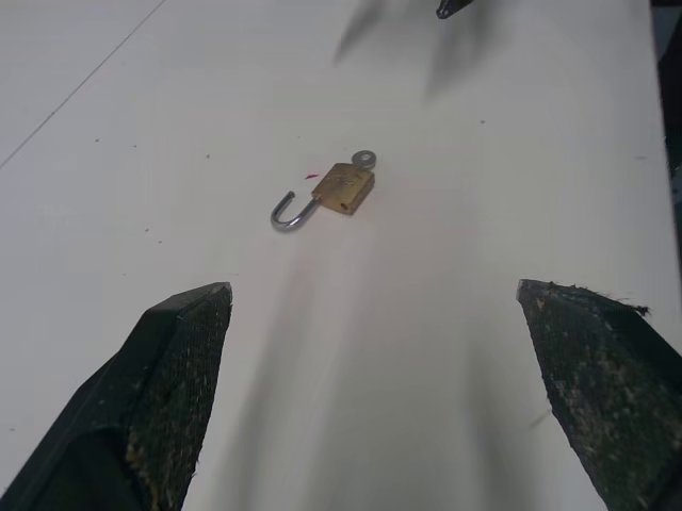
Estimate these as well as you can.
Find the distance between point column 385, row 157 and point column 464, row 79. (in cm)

7.2 cm

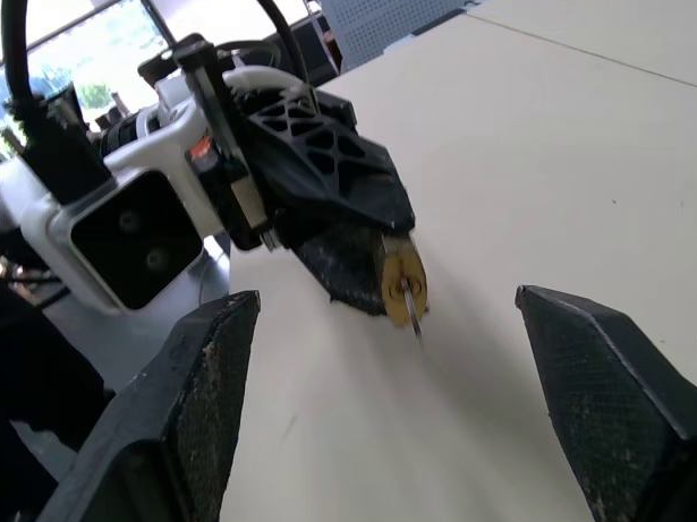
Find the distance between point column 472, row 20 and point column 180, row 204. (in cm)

63.3 cm

